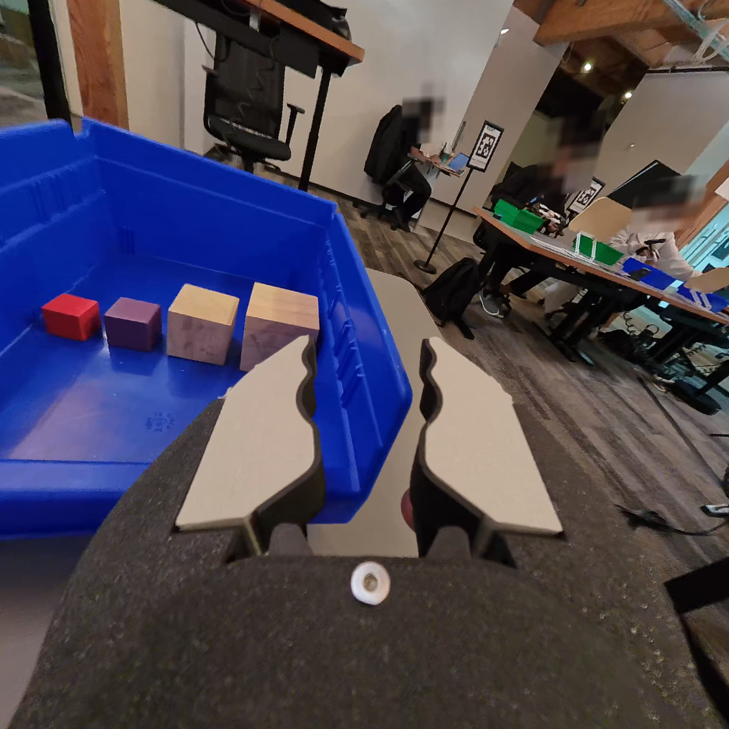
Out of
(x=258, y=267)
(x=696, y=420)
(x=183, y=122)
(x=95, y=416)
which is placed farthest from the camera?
(x=183, y=122)

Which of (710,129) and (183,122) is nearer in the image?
(183,122)

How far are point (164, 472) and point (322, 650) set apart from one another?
0.163ft

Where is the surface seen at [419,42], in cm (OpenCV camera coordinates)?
(59.2, -339.3, 330.3)

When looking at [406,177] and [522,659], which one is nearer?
[522,659]

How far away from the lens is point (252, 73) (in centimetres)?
216.3

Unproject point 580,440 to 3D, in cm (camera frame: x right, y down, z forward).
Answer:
(118.7, 40.8, 170.6)

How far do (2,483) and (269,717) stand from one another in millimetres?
121

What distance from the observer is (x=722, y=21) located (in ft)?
10.59

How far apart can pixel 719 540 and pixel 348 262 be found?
2.26 m

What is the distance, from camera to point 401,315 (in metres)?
0.42

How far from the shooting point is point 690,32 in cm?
380.7

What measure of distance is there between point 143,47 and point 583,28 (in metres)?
5.71

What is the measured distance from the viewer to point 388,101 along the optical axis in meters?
3.56

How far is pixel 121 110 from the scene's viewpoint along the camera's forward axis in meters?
1.97

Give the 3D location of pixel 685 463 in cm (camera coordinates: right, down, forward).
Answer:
(196.9, 59.7, 189.8)

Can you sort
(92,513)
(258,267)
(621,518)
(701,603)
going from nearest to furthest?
(621,518)
(92,513)
(258,267)
(701,603)

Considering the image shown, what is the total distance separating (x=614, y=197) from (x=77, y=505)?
249.1 centimetres

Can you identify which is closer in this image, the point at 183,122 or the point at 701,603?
the point at 701,603

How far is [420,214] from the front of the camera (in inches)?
166.96

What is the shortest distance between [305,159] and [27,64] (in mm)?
4722

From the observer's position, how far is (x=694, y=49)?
4382 mm

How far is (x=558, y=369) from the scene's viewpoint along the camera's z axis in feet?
7.67
